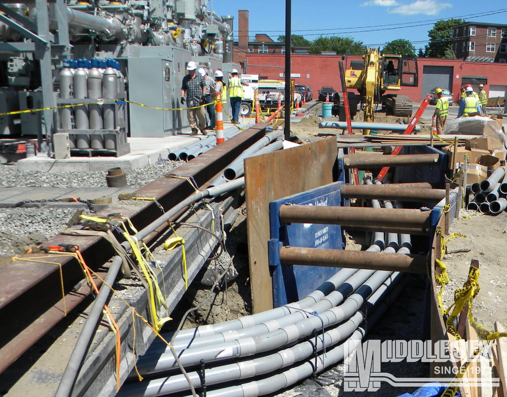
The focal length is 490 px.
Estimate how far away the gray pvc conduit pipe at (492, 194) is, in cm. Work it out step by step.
Edge pixels: (500, 183), (485, 200)
True span ≈ 42.2 cm
Apparent span = sqrt((500 - 485)^2 + (200 - 183)^2) = 23 px
Depth = focal length * true span / apparent span = 490 * 42.2 / 23 = 899.0 cm
